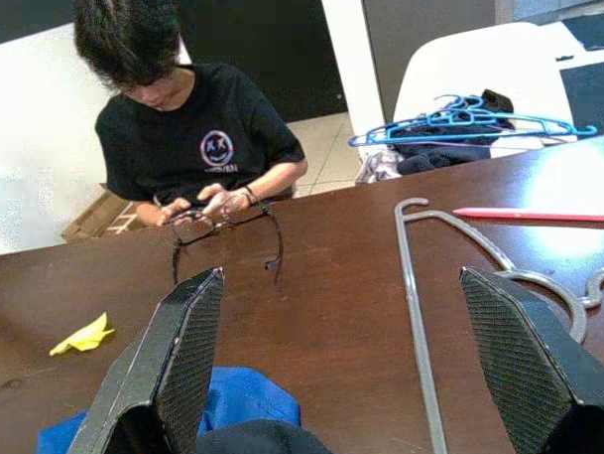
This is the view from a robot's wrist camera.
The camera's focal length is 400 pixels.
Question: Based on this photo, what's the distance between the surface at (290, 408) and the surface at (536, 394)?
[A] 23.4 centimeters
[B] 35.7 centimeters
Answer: A

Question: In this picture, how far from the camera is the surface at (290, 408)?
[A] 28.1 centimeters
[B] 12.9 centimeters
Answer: A

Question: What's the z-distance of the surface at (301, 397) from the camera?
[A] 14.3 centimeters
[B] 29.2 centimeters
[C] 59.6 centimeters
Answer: B

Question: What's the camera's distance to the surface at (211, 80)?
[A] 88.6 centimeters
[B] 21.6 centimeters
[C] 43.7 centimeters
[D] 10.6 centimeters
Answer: A

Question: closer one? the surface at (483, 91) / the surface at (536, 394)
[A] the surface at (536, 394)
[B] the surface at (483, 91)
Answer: A

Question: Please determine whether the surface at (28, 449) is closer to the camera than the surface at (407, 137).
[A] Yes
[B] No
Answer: A

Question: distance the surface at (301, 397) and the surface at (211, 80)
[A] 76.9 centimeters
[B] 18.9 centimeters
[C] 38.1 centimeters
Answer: A

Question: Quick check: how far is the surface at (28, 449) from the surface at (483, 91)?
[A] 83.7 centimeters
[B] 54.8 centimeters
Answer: A

